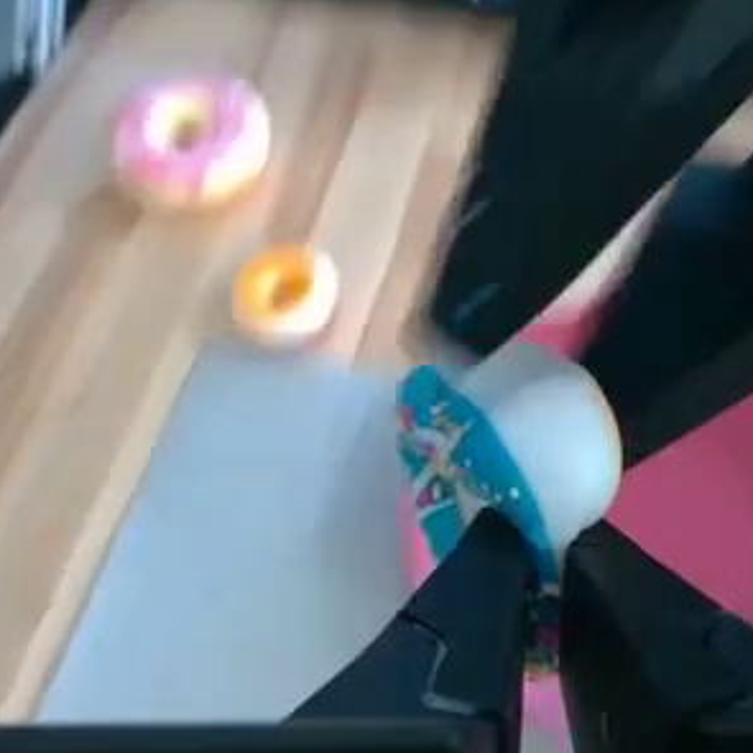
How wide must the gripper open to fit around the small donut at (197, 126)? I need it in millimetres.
I'd say 80 millimetres.
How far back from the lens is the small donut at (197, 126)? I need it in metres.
Maybe 0.447 metres.
